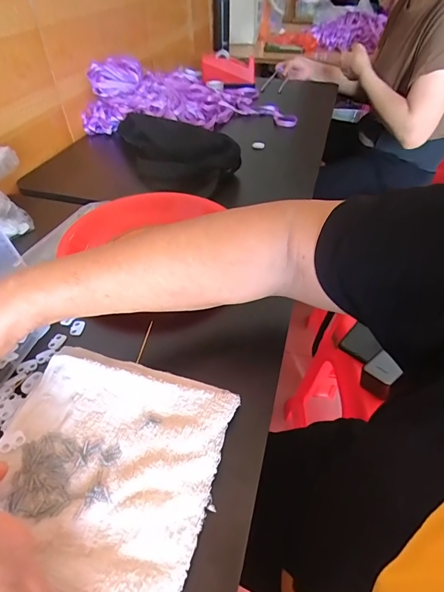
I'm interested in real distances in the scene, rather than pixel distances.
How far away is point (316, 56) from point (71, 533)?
1506mm

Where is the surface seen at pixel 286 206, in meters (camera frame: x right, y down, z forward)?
(0.055, -0.076, 0.306)

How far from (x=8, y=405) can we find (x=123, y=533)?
0.15 metres

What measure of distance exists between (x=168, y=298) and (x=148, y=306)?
0.74 inches

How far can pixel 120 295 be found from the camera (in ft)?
0.92

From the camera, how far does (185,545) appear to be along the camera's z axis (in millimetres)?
232

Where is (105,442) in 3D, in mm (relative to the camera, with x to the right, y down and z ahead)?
(-91, 114, 281)

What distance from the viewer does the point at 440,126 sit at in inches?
40.46

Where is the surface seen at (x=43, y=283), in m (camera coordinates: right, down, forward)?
(-0.129, -0.009, 0.262)

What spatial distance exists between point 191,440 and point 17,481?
128 millimetres

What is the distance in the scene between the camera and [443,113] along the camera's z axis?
0.97 m

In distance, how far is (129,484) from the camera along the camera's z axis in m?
0.25

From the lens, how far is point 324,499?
0.42m

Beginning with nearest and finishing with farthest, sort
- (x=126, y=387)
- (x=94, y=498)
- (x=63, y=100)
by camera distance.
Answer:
(x=94, y=498), (x=126, y=387), (x=63, y=100)

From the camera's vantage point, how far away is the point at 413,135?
1.01m

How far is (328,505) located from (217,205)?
40.4 cm

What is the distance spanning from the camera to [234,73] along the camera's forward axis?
0.96m

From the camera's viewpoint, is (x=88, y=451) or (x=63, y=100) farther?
(x=63, y=100)

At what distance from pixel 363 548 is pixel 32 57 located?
0.85 meters

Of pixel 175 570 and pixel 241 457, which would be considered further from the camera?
pixel 241 457

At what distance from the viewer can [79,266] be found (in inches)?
10.69

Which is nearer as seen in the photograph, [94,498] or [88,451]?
[94,498]

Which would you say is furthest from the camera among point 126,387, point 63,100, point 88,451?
point 63,100
